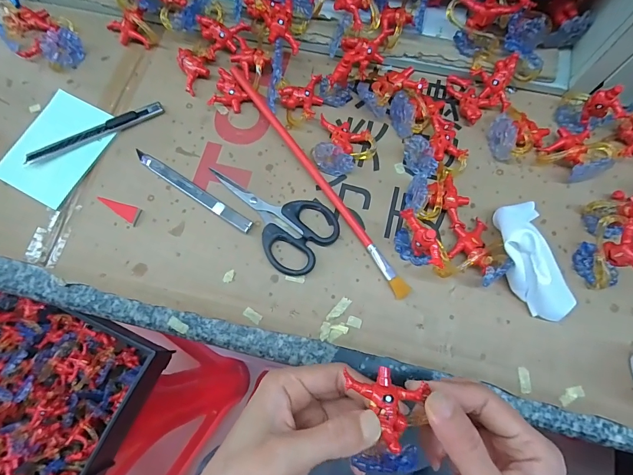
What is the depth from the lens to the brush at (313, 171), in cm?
31.3
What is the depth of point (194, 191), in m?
0.30
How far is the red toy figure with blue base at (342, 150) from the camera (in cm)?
31.2
